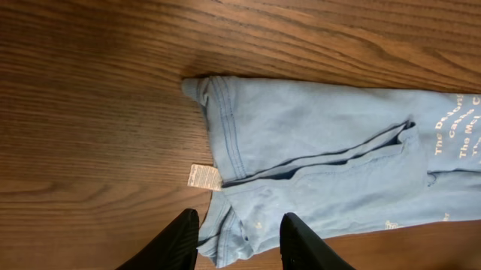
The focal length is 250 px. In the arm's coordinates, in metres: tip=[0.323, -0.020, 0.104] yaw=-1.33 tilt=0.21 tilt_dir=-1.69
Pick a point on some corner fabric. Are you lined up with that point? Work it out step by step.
Corner fabric: at (353, 157)
Spot straight below the gripper: (214, 113)
Offset right in the picture ≈ 0.129 m
Offset up in the picture ≈ -0.055 m
Picture right, in the arm's axes = (cos(yaw), sin(yaw)) = (cos(-1.33), sin(-1.33)) = (0.238, -0.971)
Picture up, in the arm's axes = (-sin(yaw), cos(yaw)) = (0.971, 0.238)
Move = offset right · picture right + offset up · picture up = 0.129 · (0.238, -0.971) + (-0.055) · (0.971, 0.238) = (-0.023, -0.138) m
New position = tip + move = (0.323, -0.020) + (-0.023, -0.138) = (0.300, -0.158) m
Distance to move = √((-0.023)² + (-0.138)²) = 0.140 m
Lined up (within 0.02 m)? 0.140 ≥ 0.02, so no
